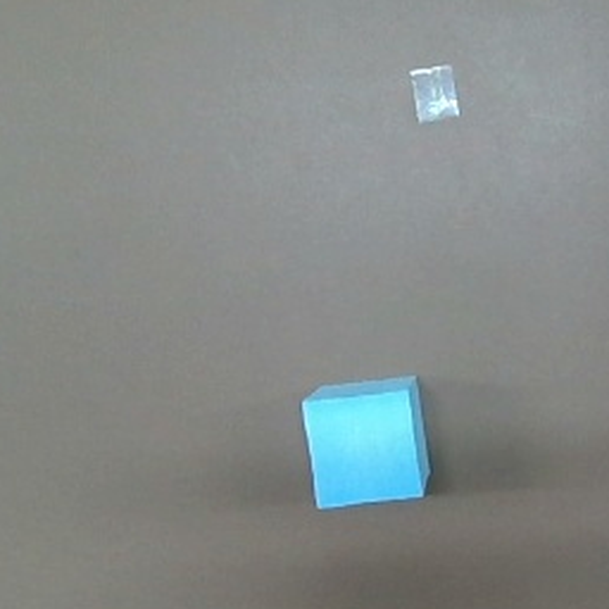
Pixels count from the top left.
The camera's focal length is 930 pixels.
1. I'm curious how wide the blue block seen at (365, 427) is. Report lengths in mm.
I'd say 62 millimeters.
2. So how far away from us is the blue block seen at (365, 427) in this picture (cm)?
Roughly 49.2 centimeters.
